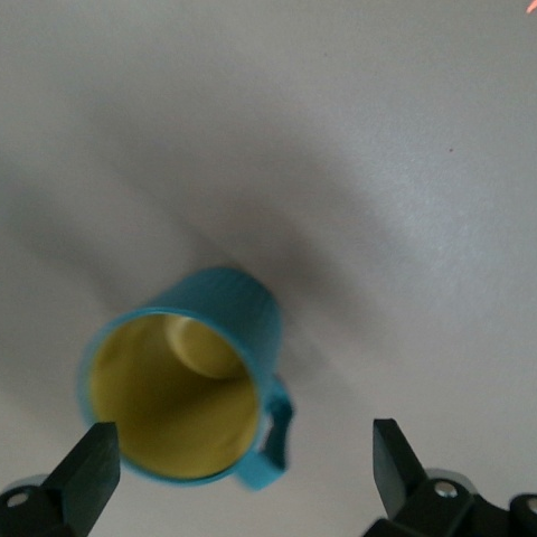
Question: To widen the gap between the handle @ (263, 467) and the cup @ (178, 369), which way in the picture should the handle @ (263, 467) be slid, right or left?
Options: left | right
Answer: right

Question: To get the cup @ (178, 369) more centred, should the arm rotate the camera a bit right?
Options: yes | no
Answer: no

